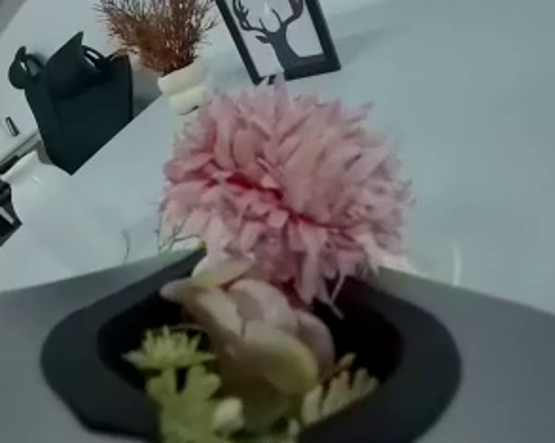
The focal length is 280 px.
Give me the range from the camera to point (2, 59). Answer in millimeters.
approximately 1061 millimeters
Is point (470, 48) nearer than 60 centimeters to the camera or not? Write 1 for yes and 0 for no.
1
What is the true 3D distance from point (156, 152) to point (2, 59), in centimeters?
approximately 171.5 centimeters
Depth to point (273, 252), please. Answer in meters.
approximately 0.091 meters
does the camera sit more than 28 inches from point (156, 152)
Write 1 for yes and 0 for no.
0
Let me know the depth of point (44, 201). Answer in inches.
approximately 7.6 inches
